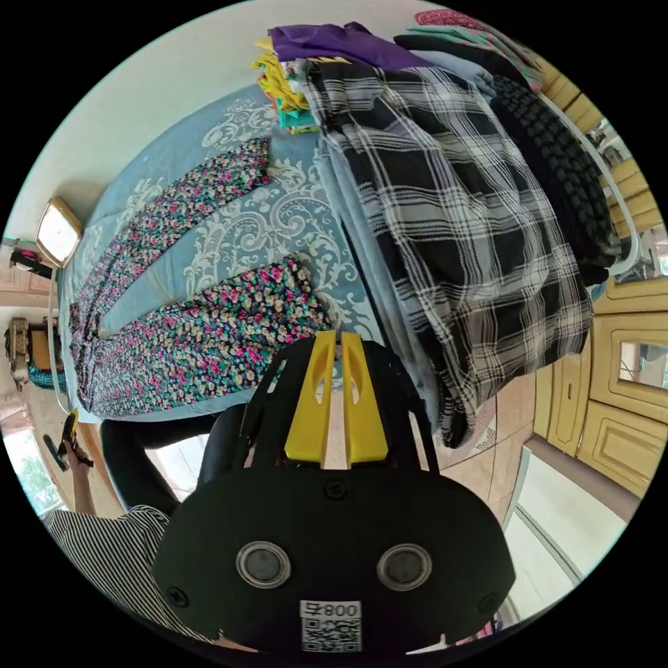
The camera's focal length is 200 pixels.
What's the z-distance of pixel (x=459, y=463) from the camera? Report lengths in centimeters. The depth is 91.4cm.
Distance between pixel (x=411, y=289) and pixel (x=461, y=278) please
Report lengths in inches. About 1.6in.
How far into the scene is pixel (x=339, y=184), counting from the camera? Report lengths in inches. About 5.9in.
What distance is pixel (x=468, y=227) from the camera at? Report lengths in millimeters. Pixel (x=468, y=227) sits about 111mm away.
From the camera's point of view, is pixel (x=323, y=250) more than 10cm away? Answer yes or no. yes
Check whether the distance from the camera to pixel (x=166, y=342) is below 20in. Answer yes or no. yes
